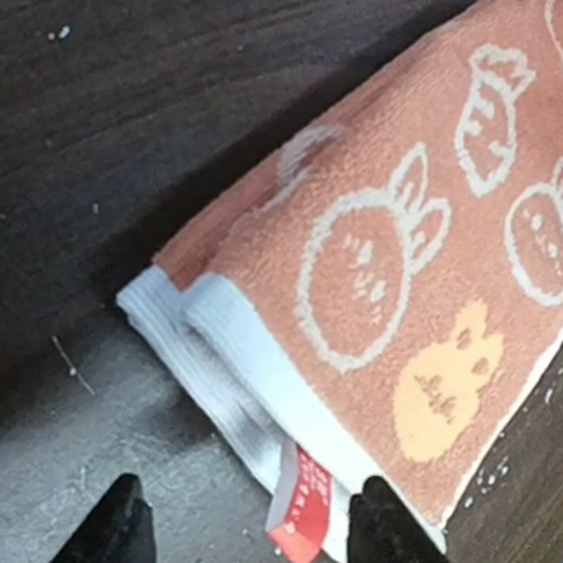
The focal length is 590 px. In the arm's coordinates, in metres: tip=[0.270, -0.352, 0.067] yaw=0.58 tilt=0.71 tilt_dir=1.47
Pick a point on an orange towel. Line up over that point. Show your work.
Orange towel: pixel (379, 291)
Going straight down, the gripper lands at: (145, 423)
Offset right in the image ≈ 0.062 m
Offset up in the image ≈ 0.034 m
Image right, in the arm's axes = (cos(yaw), sin(yaw)) = (cos(0.58), sin(0.58)) = (0.836, 0.548)
Image up, in the arm's axes = (-sin(yaw), cos(yaw)) = (-0.548, 0.836)
Move = offset right × image right + offset up × image up = 0.062 × (0.836, 0.548) + 0.034 × (-0.548, 0.836) = (0.033, 0.062) m
Goal = tip + move = (0.270, -0.352) + (0.033, 0.062) = (0.303, -0.290) m
Distance to move = √(0.033² + 0.062²) = 0.070 m
Already lined up (within 0.02 m)? 0.070 ≥ 0.02, so no
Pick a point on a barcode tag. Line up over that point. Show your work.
Barcode tag: pixel (297, 523)
Going straight down, the gripper lands at: (145, 423)
Offset right in the image ≈ 0.023 m
Offset up in the image ≈ -0.018 m
Image right, in the arm's axes = (cos(yaw), sin(yaw)) = (cos(0.58), sin(0.58)) = (0.836, 0.548)
Image up, in the arm's axes = (-sin(yaw), cos(yaw)) = (-0.548, 0.836)
Move = offset right × image right + offset up × image up = 0.023 × (0.836, 0.548) + (-0.018) × (-0.548, 0.836) = (0.029, -0.002) m
Goal = tip + move = (0.270, -0.352) + (0.029, -0.002) = (0.299, -0.354) m
Distance to move = √(0.029² + (-0.002)²) = 0.029 m
Already lined up (within 0.02 m)? 0.029 ≥ 0.02, so no
